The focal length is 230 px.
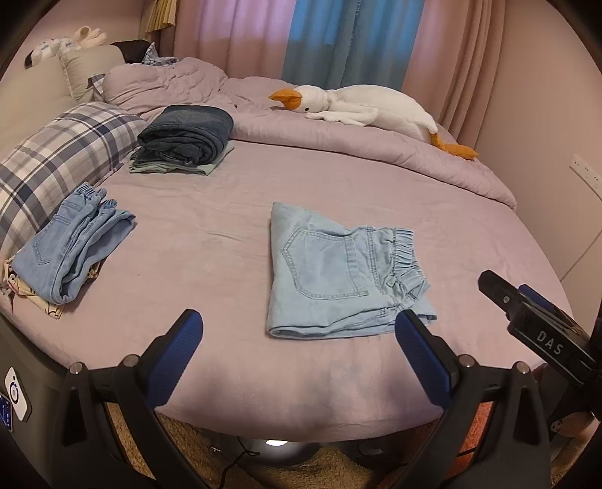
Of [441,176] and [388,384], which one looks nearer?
[388,384]

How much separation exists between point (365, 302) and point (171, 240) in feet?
0.971

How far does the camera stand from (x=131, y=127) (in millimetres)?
471

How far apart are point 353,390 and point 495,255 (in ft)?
1.676

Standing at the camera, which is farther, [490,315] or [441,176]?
[441,176]

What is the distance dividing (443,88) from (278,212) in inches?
62.31

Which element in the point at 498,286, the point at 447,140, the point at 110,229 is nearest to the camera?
the point at 498,286

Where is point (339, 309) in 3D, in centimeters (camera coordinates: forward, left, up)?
(26.0, -4.3, -7.4)

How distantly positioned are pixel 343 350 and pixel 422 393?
4.66 inches

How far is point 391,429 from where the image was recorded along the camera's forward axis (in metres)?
0.192

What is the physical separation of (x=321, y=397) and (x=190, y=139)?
0.521 meters

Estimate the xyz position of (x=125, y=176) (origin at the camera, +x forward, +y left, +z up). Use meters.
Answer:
(0.432, 0.439, 0.170)

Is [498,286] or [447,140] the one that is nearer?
[498,286]

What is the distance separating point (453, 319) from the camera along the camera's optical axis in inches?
11.38

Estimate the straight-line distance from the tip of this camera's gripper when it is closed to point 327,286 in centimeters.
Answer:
15.2

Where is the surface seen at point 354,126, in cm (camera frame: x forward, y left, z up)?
(69.3, -17.9, 40.2)

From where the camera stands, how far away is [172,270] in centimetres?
28.3

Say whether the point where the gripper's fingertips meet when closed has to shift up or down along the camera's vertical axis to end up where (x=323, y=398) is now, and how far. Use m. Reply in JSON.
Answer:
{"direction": "down", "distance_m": 0.122}

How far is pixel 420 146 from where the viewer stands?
2.302 ft

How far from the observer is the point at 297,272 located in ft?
0.938

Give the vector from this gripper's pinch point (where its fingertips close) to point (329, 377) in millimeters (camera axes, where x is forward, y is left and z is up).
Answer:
(86, -30, -105)

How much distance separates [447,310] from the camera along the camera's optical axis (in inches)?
11.85

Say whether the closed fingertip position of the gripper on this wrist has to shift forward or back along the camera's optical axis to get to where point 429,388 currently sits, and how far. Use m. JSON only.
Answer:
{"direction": "back", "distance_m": 0.062}

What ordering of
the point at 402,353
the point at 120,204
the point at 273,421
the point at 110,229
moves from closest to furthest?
the point at 273,421
the point at 402,353
the point at 110,229
the point at 120,204

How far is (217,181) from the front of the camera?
0.461 m

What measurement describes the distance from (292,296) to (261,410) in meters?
0.135

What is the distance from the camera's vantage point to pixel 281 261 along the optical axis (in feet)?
0.952
